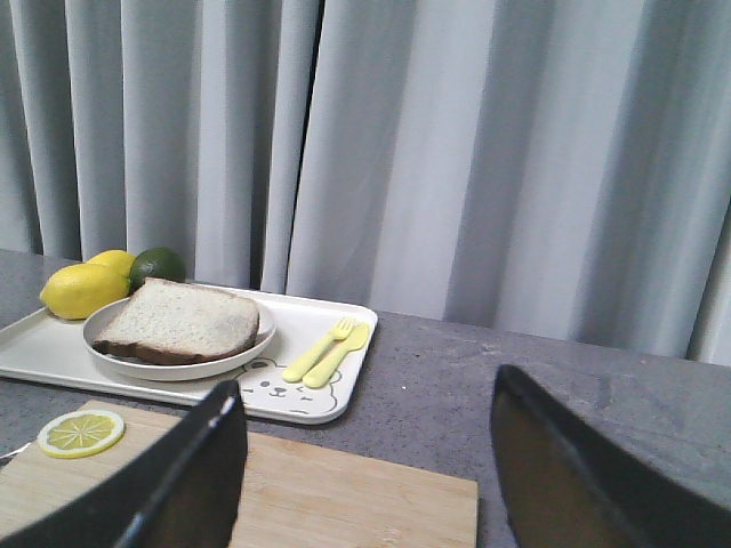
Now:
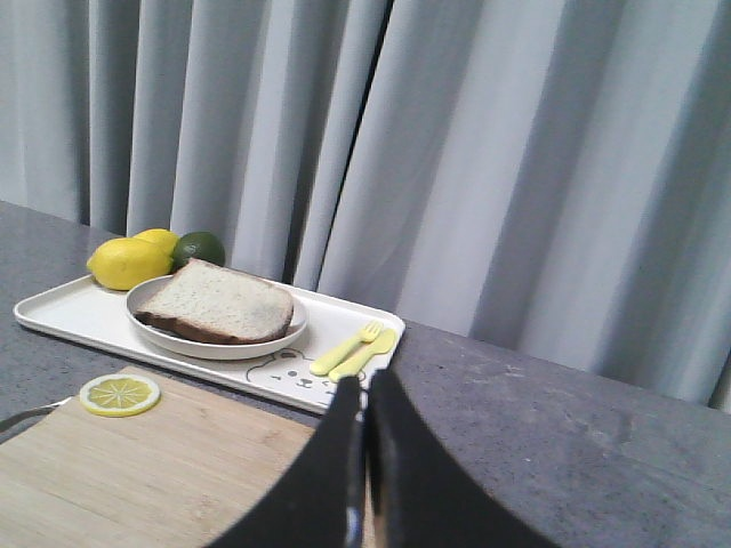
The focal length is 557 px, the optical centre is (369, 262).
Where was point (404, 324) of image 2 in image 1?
[377, 316]
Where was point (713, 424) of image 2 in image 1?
[691, 376]
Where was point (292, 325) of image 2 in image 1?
[261, 334]
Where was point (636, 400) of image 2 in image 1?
[614, 363]
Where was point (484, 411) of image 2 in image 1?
[464, 395]
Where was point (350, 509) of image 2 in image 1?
on the gripper
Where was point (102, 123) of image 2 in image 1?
[41, 148]
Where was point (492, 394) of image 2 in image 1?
[471, 376]
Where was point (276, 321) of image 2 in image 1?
[242, 332]
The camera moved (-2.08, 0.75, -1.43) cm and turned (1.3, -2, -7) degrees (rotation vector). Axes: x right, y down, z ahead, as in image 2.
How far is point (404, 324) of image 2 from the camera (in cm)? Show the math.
Same point in image 1: (377, 316)
Lens distortion: small
With the camera's turn undone = (377, 316) rotated by (-1.3, 2, 7) degrees = (389, 331)
Shift in x = 389 - 404 = -15 px
Pixels from centre = 389 - 369 = 20 px
Depth = (focal length * move right - pixels from centre * move ahead) / shift = (557 * (-2.08) - 20 * (-1.43)) / (-15) = (-1158.56 - (-28.6)) / (-15) = -1129.96 / (-15) = 75.3 cm
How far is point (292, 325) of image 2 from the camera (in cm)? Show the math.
Same point in image 1: (261, 334)
Lens distortion: small
With the camera's turn undone = (261, 334) rotated by (-1.3, 2, 7) degrees = (272, 334)
Shift in x = 272 - 292 = -20 px
Pixels from centre = 272 - 369 = -97 px
Depth = (focal length * move right - pixels from centre * move ahead) / shift = (557 * (-2.08) - (-97) * (-1.43)) / (-20) = (-1158.56 - 138.71) / (-20) = -1297.27 / (-20) = 64.9 cm
